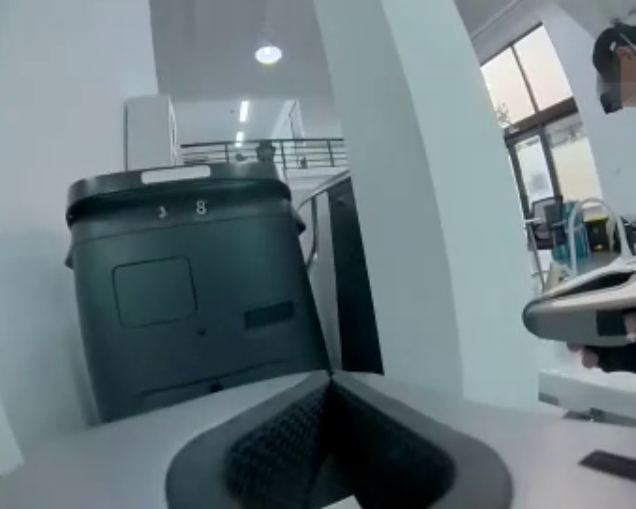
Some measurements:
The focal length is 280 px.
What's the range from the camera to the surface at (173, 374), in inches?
20.7 in
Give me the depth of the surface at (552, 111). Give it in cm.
377.1 cm
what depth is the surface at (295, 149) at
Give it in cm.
594.7 cm
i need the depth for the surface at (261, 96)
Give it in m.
5.366 m
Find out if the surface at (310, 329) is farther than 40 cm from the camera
Yes
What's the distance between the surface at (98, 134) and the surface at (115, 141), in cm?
25.9 cm
